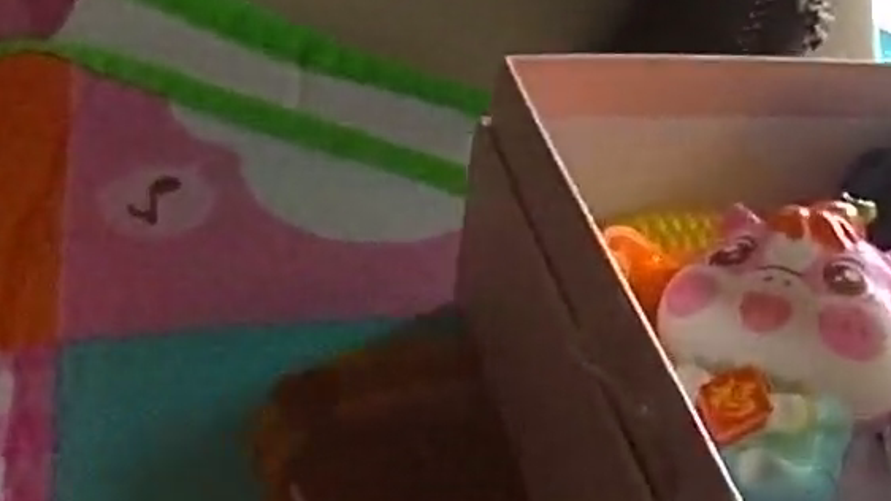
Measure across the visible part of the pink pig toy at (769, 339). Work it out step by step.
Physical span ≈ 4.7 cm
Edges: (674, 277), (887, 415)
Span in the image = √((887 − 674)² + (415 − 277)²) = 254 px
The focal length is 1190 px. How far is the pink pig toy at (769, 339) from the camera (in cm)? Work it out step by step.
Distance = focal length × physical span / span in the image = 1190 × 4.7 / 254 = 22.0 cm
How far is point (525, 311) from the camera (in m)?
0.241
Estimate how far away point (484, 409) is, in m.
0.261
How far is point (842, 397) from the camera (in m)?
0.209
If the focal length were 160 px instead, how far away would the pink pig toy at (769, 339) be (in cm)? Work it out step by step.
Distance = focal length × physical span / span in the image = 160 × 4.7 / 254 = 3.0 cm
